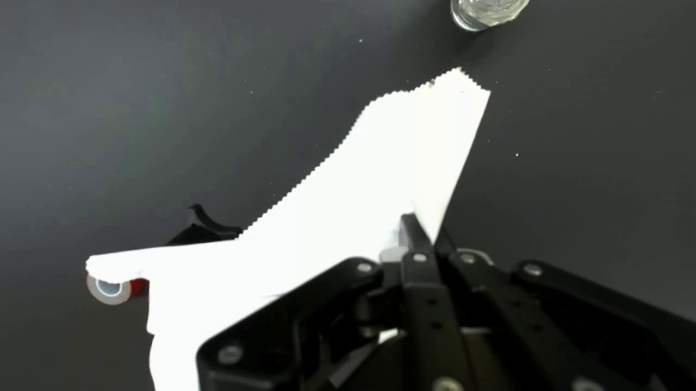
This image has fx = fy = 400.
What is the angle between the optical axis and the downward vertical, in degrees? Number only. 16
